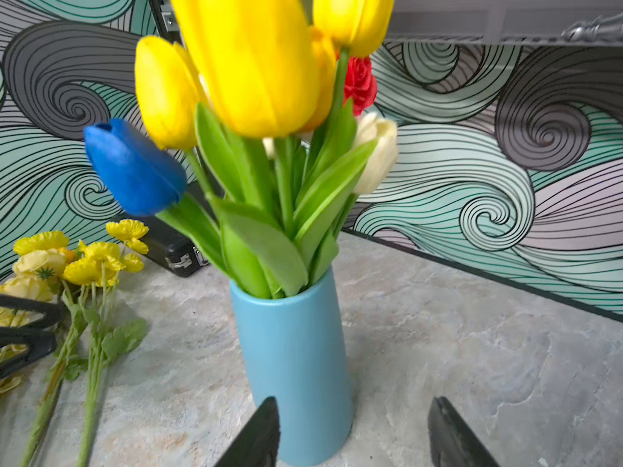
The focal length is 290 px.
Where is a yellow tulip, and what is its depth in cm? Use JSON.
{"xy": [246, 39], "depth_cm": 7.5}
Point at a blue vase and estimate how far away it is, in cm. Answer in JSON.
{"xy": [290, 331], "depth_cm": 19.8}
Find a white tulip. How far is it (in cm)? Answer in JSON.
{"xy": [375, 128], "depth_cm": 14.1}
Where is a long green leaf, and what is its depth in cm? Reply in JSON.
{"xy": [260, 232], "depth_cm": 11.8}
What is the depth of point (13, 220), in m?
0.485
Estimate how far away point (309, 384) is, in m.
0.230
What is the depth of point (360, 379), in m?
0.379
